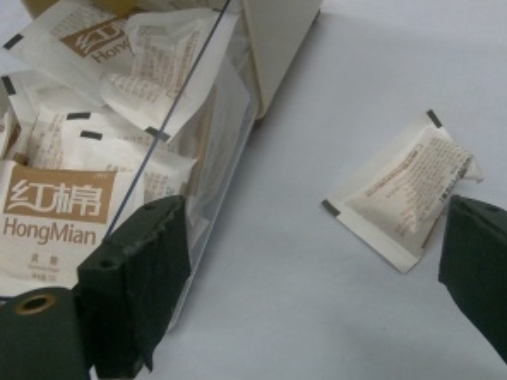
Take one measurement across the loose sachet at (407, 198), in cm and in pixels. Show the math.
Actual size ≈ 5.3 cm
Edges: (362, 239), (462, 151)
Size in the image = √((462 - 362)² + (239 - 151)²) = 133 px
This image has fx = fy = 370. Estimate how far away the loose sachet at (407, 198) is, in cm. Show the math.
Distance = focal length × actual size / size in the image = 370 × 5.3 / 133 = 14.7 cm
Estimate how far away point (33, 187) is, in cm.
13.0
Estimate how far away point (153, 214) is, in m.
0.087
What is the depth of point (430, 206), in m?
0.147
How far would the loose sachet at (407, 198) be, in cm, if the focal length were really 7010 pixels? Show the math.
Distance = focal length × actual size / size in the image = 7010 × 5.3 / 133 = 279.3 cm
